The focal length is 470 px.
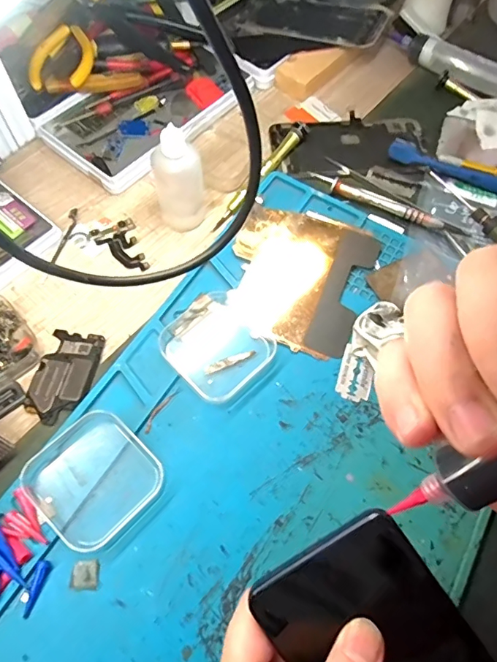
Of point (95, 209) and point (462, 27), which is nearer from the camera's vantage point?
point (95, 209)

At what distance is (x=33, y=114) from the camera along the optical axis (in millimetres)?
426

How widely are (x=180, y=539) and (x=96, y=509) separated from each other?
5.1cm

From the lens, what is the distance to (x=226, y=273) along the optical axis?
34.8cm

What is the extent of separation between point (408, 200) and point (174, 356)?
22.9 centimetres

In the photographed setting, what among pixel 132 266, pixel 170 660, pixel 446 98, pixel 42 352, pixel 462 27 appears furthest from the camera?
pixel 462 27

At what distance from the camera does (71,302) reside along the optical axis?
346 mm

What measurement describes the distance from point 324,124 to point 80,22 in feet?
0.764

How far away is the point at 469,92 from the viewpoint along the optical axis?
442mm

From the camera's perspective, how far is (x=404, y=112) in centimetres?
43.7

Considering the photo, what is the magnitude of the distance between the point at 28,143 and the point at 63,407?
0.243 m

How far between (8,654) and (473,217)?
16.32 inches

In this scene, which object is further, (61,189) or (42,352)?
(61,189)

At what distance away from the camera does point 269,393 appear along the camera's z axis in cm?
31.2

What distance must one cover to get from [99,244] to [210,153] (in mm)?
129

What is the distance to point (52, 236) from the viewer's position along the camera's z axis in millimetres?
363

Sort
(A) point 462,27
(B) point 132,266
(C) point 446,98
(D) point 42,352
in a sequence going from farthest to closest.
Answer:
(A) point 462,27 > (C) point 446,98 > (B) point 132,266 > (D) point 42,352

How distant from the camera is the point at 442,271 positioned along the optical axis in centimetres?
35.2

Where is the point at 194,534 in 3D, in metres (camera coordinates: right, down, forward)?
(-0.031, 0.117, 0.272)

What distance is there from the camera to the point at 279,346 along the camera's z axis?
32.5 centimetres

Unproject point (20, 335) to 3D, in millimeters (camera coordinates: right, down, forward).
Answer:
(-156, 3, 332)

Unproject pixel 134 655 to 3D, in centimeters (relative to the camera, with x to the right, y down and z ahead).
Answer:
(-5.9, 16.8, 24.5)

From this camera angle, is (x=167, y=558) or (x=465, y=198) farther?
(x=465, y=198)
